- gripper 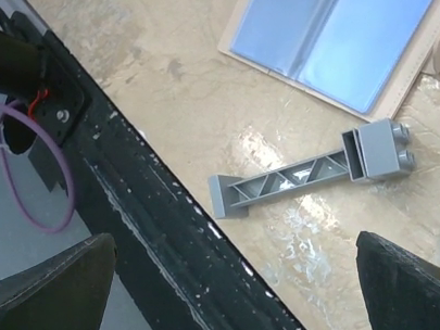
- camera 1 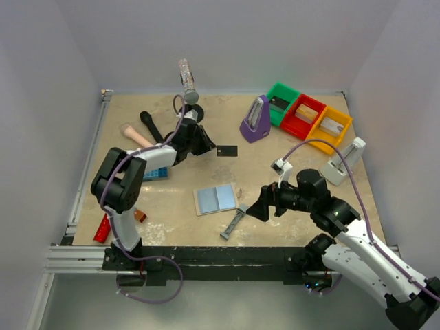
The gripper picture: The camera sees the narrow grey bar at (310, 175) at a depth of 28.0 cm.
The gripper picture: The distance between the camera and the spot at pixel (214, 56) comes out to 36.5 cm.
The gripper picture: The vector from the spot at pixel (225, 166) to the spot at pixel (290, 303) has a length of 11.8 cm.
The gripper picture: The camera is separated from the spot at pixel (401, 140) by 24.8 cm.
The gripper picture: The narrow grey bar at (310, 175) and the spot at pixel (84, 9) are 33.8 cm apart.
